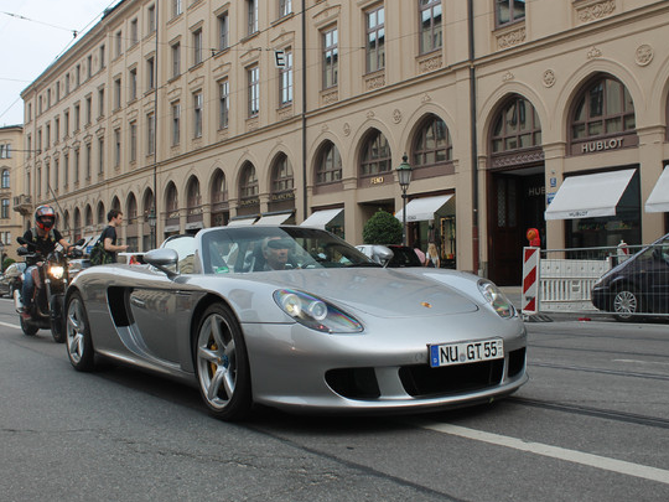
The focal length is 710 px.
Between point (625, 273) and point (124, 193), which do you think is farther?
point (124, 193)

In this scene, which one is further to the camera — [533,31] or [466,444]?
[533,31]

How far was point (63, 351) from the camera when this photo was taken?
25.9ft

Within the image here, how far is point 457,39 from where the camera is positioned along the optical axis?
22.1 m

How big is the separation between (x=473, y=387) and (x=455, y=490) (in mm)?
1067

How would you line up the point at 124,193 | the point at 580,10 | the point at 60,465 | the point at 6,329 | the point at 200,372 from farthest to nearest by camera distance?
the point at 124,193 > the point at 580,10 > the point at 6,329 > the point at 200,372 > the point at 60,465

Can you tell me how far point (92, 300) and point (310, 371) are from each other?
10.0ft

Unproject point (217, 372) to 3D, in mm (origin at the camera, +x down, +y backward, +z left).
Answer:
(707, -4113, 682)

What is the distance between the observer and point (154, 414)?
170 inches

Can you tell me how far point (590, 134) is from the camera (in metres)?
19.1

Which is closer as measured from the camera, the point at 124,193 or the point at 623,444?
the point at 623,444

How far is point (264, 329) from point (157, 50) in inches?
1563

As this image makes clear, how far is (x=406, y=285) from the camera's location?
4311 mm

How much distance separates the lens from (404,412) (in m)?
3.55

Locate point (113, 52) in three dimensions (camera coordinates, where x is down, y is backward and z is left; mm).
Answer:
(-13198, -46757, 14725)

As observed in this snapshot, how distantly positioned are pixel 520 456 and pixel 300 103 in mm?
26785

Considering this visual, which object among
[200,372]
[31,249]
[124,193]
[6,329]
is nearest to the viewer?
[200,372]

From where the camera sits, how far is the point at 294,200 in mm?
29428

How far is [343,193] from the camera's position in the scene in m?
26.7

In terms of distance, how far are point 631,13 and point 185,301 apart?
1685cm

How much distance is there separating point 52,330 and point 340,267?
18.4 ft

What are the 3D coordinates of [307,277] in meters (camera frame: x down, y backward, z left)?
(0.16, -4.32, 0.16)

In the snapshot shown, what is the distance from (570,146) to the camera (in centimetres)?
1946
